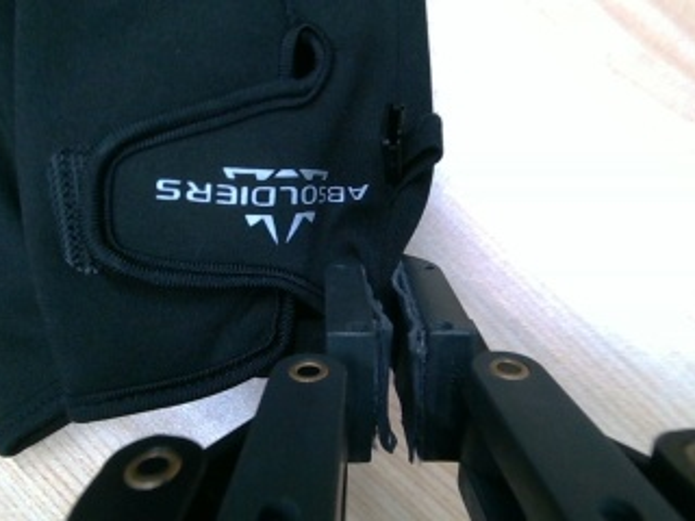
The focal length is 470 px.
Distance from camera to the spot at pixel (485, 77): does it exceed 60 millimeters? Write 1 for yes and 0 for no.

1

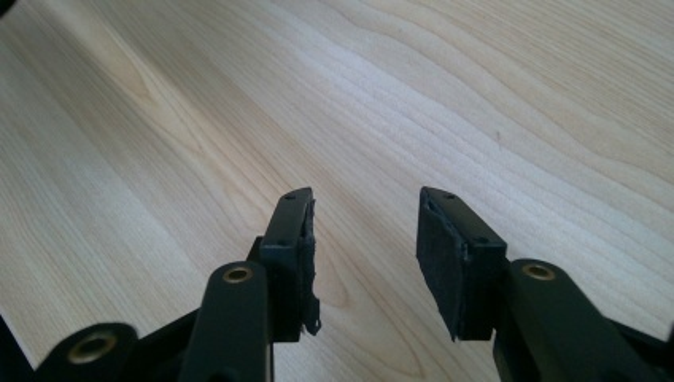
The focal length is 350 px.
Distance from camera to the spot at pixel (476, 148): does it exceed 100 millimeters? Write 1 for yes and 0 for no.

1

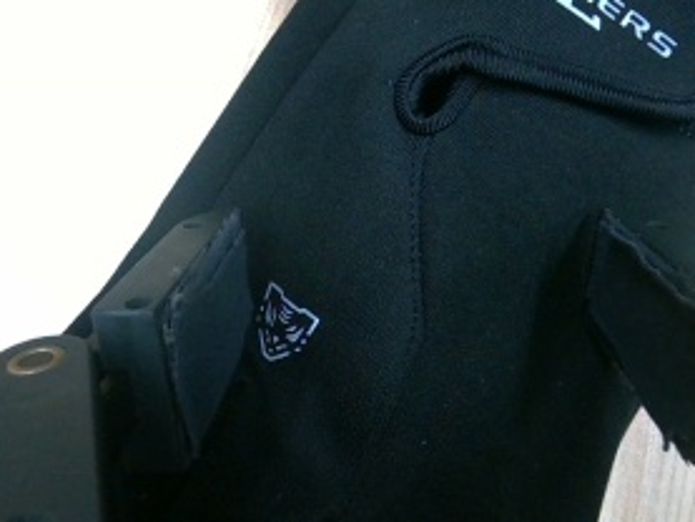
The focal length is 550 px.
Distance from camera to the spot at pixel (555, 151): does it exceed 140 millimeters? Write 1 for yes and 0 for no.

0

